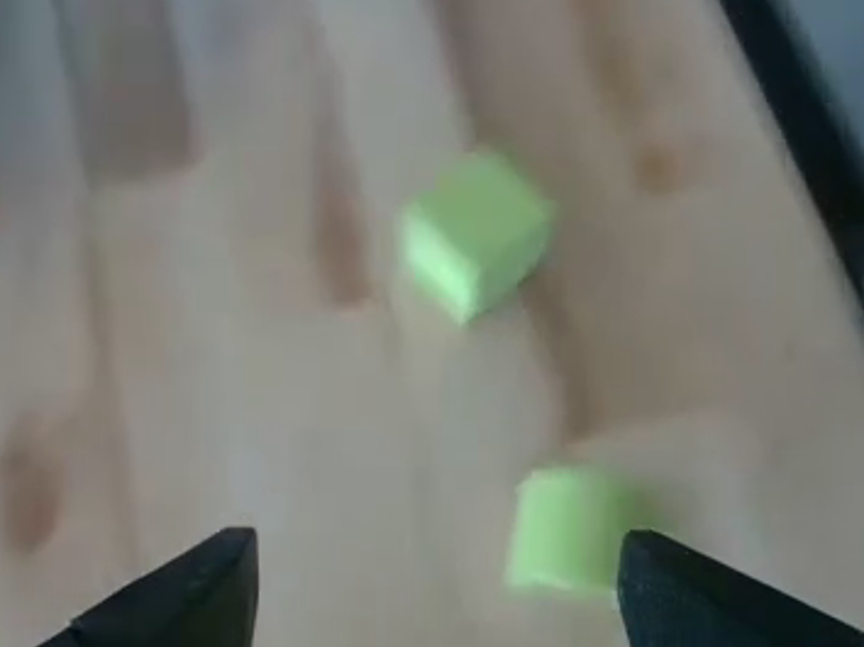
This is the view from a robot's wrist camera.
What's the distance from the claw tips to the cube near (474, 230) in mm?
129 millimetres.
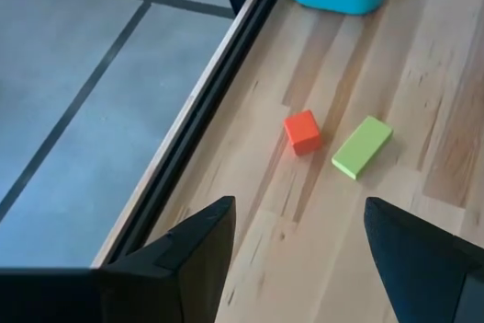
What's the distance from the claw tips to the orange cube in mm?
185 millimetres.
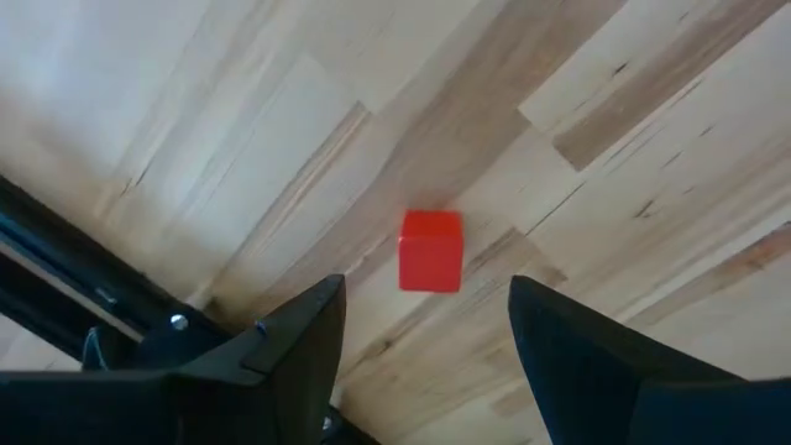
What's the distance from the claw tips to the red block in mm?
71 millimetres.
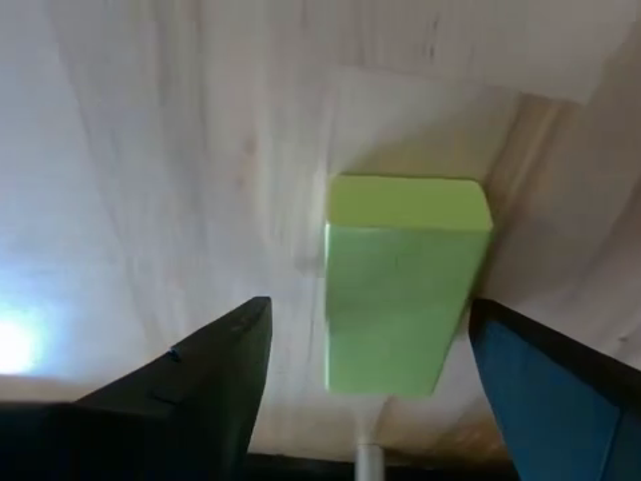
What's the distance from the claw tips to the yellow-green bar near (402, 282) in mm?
29 millimetres.
